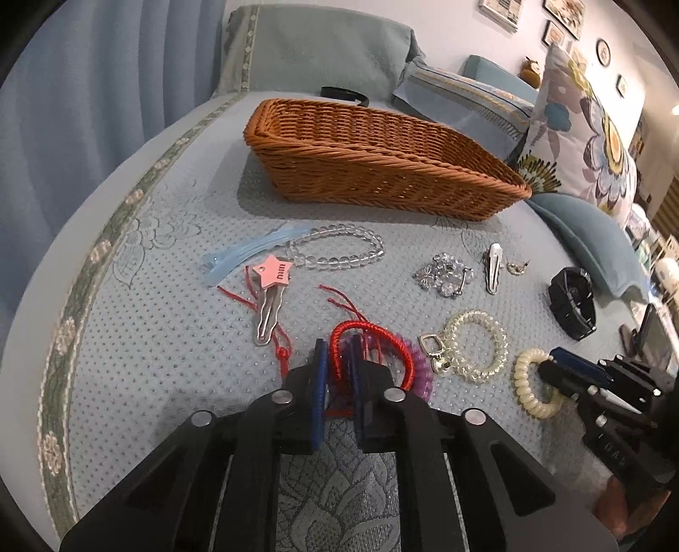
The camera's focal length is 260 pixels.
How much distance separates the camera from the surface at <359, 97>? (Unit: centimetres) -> Roughly 85.2 centimetres.
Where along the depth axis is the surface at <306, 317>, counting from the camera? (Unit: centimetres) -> Approximately 14.6 centimetres.
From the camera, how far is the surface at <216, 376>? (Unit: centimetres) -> Roughly 11.4 centimetres.
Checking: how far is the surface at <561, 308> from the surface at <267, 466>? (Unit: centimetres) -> Roughly 25.8 centimetres in a straight line.
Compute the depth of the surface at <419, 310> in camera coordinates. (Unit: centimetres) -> Approximately 16.3 centimetres.
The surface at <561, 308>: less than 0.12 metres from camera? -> Nope
